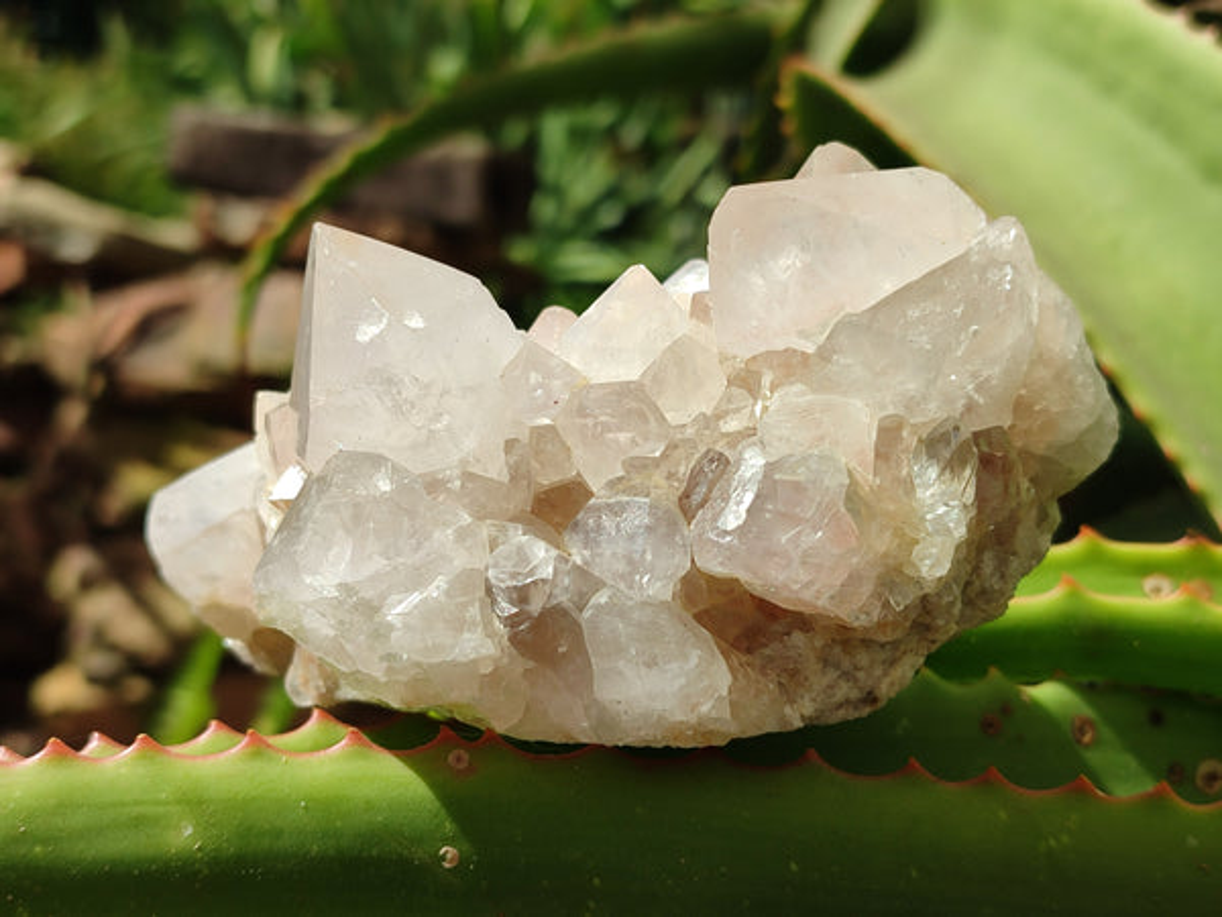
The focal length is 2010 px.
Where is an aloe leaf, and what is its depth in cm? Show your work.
Location: (536, 92)
Edge pixels: (247, 259), (776, 15)
Apparent size = √((776 - 247)² + (259 - 15)²) = 583 px
Real size ≈ 13.3 cm
Depth = focal length × real size / apparent size = 2010 × 13.3 / 583 = 45.9 cm
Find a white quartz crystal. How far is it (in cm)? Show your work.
Location: (654, 471)
Edge pixels: (165, 577), (1102, 382)
Apparent size = √((1102 - 165)² + (577 - 382)²) = 957 px
Real size ≈ 11.2 cm
Depth = focal length × real size / apparent size = 2010 × 11.2 / 957 = 23.5 cm
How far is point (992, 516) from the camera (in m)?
0.24
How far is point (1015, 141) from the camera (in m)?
0.32
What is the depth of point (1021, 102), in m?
0.33
